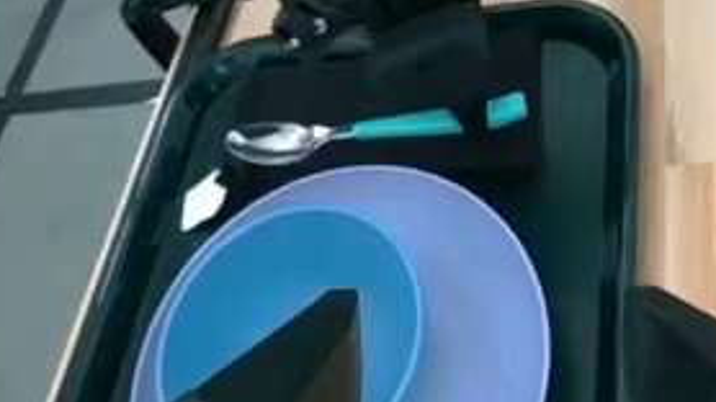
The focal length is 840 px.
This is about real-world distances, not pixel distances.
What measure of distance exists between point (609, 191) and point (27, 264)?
172.0 centimetres

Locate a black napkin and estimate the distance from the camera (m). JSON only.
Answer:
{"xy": [513, 73], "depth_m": 0.519}

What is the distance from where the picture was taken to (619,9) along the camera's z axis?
555 millimetres

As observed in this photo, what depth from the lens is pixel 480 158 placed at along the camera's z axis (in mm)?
511

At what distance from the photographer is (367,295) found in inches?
18.91

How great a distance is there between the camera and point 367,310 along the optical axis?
481mm

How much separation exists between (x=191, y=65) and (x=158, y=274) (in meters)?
0.18

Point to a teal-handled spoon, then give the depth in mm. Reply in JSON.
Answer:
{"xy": [369, 127], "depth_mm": 561}

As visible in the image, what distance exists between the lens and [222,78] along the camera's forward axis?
663mm

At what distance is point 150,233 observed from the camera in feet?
2.02

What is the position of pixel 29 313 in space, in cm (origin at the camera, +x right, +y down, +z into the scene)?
(-70.4, 24.0, 186.0)

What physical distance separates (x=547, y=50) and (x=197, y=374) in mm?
306

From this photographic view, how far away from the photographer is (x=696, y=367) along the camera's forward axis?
0.267 ft

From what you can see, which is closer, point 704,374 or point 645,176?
point 704,374

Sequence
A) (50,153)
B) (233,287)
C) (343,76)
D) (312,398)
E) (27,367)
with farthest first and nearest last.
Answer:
(50,153) → (27,367) → (343,76) → (233,287) → (312,398)

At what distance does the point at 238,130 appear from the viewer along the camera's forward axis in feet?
2.02

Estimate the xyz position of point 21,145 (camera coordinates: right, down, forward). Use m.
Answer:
(-0.845, -0.141, 2.173)

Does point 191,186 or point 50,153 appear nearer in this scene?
point 191,186
